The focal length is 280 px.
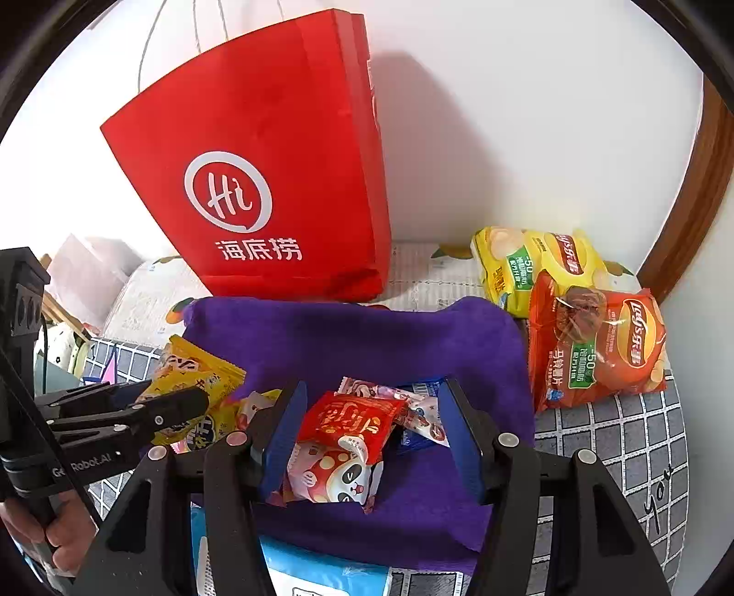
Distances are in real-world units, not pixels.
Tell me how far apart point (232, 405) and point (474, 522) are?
20.6 centimetres

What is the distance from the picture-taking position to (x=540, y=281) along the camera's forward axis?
0.749ft

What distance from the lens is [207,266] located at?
0.907ft

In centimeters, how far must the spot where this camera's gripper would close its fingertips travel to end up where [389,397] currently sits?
7.3

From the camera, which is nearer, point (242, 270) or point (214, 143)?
point (214, 143)

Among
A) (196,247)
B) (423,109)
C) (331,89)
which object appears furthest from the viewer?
(196,247)

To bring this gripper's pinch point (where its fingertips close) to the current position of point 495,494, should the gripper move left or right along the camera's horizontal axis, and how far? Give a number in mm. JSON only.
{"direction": "right", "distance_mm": 33}

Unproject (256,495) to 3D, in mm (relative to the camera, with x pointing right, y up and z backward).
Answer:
(-32, -50, -61)

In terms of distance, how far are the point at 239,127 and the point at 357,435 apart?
21.3 cm

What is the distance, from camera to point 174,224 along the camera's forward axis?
8.72 inches

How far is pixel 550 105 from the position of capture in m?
0.190

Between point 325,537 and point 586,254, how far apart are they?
1.249ft

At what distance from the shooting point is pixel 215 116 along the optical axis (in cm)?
13.2

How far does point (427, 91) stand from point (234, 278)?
0.285 m

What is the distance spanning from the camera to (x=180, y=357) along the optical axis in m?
0.157

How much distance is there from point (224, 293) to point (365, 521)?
0.948 ft

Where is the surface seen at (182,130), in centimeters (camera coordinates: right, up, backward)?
(-13.8, 13.2, -13.7)

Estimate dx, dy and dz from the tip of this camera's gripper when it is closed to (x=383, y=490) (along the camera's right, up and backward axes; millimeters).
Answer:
(7, -105, -64)

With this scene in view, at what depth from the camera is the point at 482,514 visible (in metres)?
0.156

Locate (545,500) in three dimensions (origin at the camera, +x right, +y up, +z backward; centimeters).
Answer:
(14.6, -15.9, -16.5)

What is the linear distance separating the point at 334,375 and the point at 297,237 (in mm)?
128

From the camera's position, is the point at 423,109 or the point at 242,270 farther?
the point at 242,270

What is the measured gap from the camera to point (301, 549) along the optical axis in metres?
0.137

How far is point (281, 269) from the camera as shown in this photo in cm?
26.3

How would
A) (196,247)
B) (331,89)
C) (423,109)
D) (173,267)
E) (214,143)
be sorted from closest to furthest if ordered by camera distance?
(331,89) → (214,143) → (423,109) → (196,247) → (173,267)

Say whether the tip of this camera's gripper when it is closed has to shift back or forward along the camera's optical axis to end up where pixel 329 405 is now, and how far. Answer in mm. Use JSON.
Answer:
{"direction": "forward", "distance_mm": 63}

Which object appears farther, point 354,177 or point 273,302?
point 273,302
